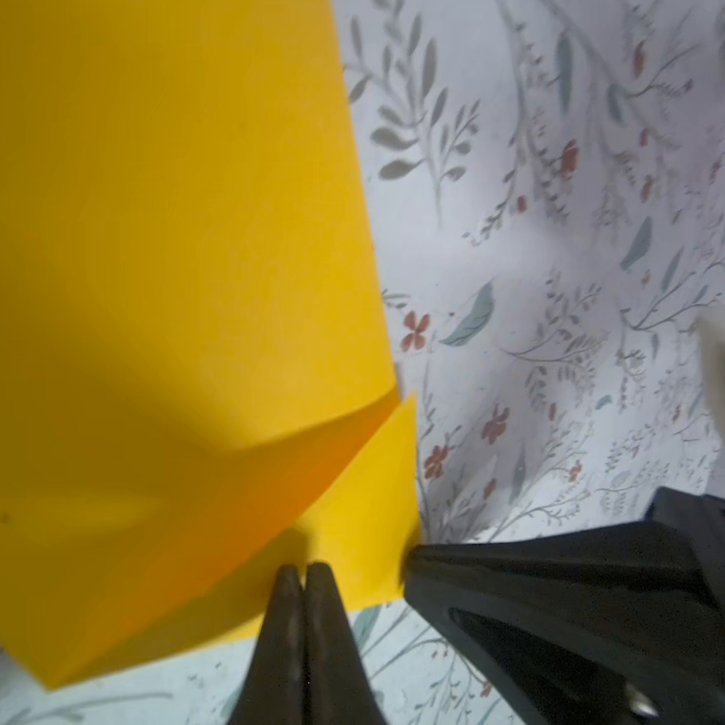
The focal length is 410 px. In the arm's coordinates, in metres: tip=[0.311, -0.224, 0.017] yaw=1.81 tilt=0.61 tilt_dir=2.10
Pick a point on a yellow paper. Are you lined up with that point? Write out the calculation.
Yellow paper: pixel (68, 314)
Going straight down, the gripper lands at: (267, 543)
Gap right in the picture: about -0.035 m
Gap up in the picture: about 0.062 m
Picture right, in the arm's axes = (cos(yaw), sin(yaw)) = (cos(1.81), sin(1.81)) = (-0.237, 0.972)
Picture up, in the arm's axes = (-sin(yaw), cos(yaw)) = (-0.972, -0.237)
Move = gap right * picture right + gap up * picture up = -0.035 * (-0.237, 0.972) + 0.062 * (-0.972, -0.237) = (-0.052, -0.049) m
Target = tip + move = (0.311, -0.224) + (-0.052, -0.049) = (0.259, -0.273) m
Length of the move = sqrt((-0.052)^2 + (-0.049)^2) = 0.071 m
Lined up (within 0.02 m)? 0.071 >= 0.02, so no
